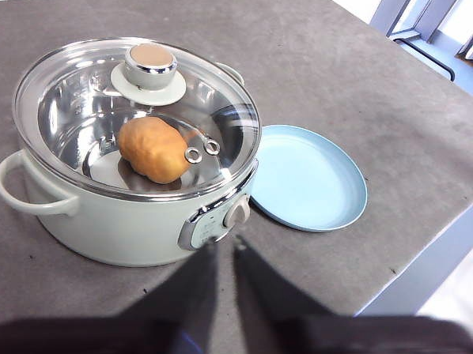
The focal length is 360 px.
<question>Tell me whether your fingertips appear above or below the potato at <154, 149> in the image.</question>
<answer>In the image, the fingertips are below the potato at <154, 149>.</answer>
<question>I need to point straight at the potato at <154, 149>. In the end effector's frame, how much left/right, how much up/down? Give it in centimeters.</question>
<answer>Move 7.5 centimeters to the left and 3.6 centimeters down.</answer>
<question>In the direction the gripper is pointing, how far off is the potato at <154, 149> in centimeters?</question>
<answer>24.9 centimeters ahead.</answer>
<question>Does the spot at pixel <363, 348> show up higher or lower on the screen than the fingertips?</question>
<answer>In the photo, the spot at pixel <363, 348> appears lower than the fingertips.</answer>
